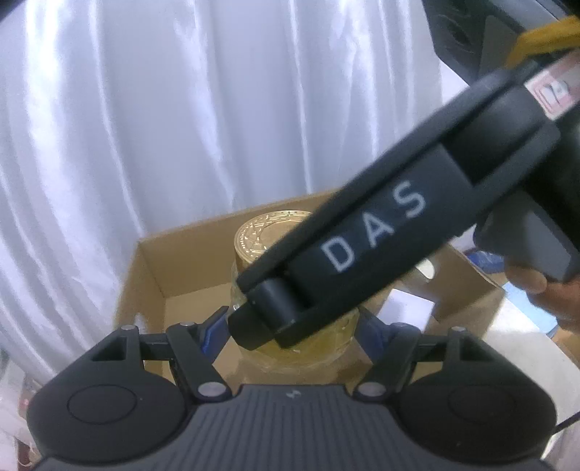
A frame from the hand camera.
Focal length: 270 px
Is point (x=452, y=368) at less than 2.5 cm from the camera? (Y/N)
N
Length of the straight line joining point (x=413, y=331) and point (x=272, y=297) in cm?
6.2 cm
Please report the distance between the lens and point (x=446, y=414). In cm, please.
4.3 cm
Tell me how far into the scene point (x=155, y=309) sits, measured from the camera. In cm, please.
31.5 cm
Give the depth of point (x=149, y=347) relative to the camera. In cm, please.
8.2 cm
